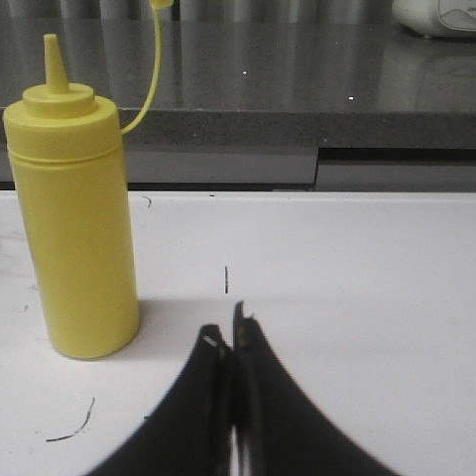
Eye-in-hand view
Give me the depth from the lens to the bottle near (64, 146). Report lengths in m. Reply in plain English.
The bottle near (64, 146) has a depth from the camera of 0.240 m.

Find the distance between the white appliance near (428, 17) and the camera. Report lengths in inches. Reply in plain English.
From the viewpoint of this photo, the white appliance near (428, 17) is 33.0 in away.

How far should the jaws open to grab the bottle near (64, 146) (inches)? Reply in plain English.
The width of the bottle near (64, 146) is 2.2 in.

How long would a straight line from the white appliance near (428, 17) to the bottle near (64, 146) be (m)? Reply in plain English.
From the white appliance near (428, 17) to the bottle near (64, 146) it is 0.800 m.

